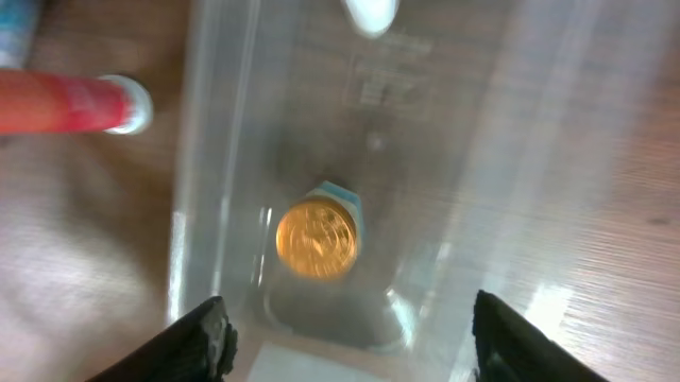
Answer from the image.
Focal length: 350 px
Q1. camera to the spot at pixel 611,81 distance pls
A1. 19.1 centimeters

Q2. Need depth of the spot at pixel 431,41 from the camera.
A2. 19.4 centimeters

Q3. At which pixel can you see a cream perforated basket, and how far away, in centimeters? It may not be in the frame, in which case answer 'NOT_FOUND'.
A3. NOT_FOUND

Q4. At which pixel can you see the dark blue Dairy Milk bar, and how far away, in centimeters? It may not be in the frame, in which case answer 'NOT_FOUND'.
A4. NOT_FOUND

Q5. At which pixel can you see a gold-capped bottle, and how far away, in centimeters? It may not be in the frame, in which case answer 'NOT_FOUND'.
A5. 316,239, 16.6 centimeters

